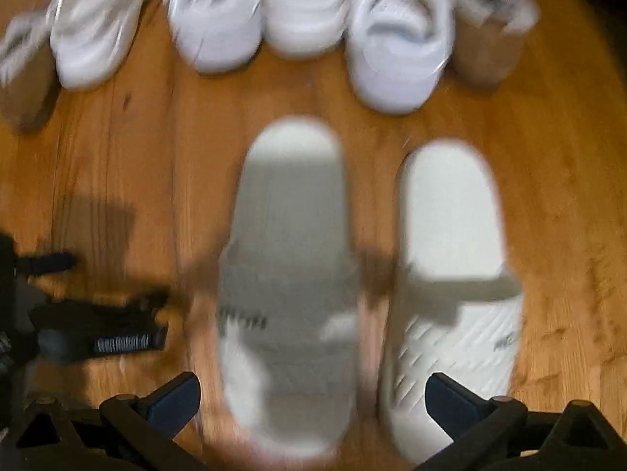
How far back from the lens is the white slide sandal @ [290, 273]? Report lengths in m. 0.267
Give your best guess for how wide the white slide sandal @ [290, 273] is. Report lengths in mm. 109
